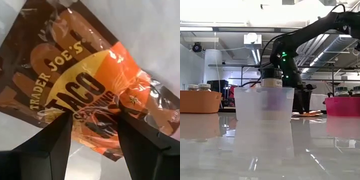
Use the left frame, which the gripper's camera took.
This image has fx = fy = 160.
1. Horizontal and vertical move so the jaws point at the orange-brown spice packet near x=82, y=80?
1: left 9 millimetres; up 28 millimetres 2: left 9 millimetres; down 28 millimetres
1: left 9 millimetres; up 28 millimetres
